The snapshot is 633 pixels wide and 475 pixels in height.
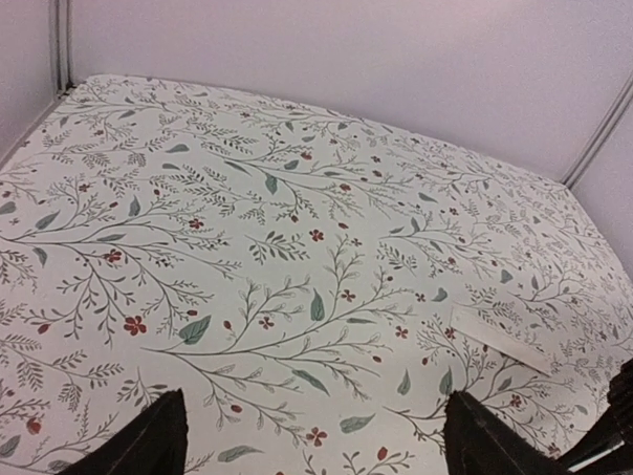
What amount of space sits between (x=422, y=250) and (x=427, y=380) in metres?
0.169

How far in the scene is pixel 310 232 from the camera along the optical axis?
0.385m

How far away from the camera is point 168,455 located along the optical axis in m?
0.080

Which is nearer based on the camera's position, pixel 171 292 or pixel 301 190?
pixel 171 292

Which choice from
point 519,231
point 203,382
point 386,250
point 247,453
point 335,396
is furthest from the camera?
point 519,231

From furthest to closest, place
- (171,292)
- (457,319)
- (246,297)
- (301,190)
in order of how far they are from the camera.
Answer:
(301,190) > (457,319) > (246,297) > (171,292)

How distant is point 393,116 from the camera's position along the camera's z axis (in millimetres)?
653

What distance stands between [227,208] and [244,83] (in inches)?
12.29

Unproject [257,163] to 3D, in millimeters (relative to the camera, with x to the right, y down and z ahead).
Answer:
(-75, -95, 445)

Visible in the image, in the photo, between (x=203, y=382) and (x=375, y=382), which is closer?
(x=203, y=382)

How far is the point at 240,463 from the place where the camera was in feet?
0.685

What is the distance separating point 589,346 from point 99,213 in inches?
24.89

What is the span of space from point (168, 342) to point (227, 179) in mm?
213

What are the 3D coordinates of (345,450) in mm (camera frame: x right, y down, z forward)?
(22, 159, 235)

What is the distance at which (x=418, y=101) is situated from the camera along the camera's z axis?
0.631 m

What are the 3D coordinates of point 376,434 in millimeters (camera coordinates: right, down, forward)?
(47, 155, 250)

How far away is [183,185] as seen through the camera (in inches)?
14.94

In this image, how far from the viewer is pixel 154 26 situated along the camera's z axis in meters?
0.475

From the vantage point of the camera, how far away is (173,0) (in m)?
0.449

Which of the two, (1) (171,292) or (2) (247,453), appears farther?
(1) (171,292)

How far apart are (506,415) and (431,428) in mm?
92

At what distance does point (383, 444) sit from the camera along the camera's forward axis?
9.64 inches

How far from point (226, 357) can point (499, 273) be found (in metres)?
0.361
